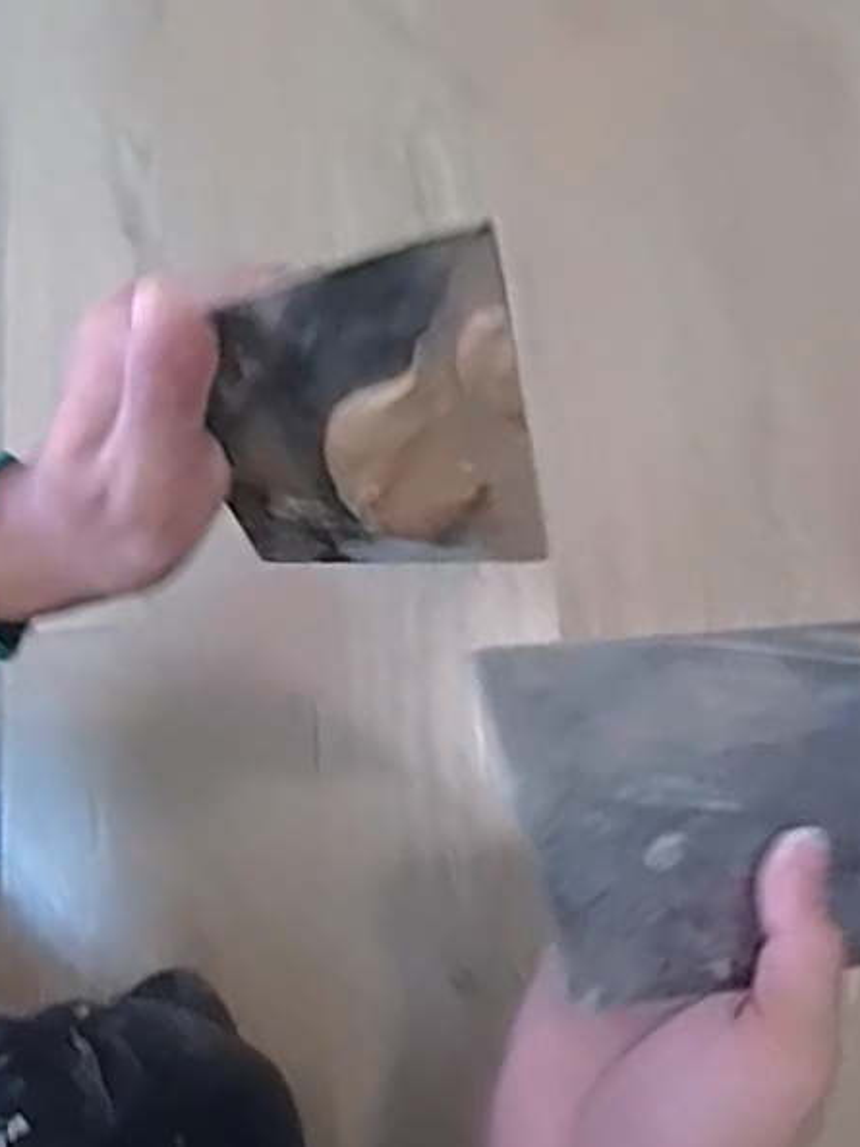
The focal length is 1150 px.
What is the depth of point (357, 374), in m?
0.32
